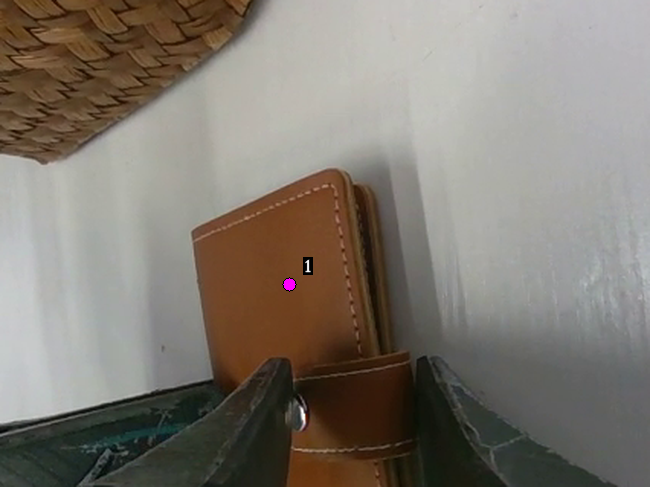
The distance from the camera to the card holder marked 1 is 0.169 meters.
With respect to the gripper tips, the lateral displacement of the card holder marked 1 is 0.016 meters to the left.
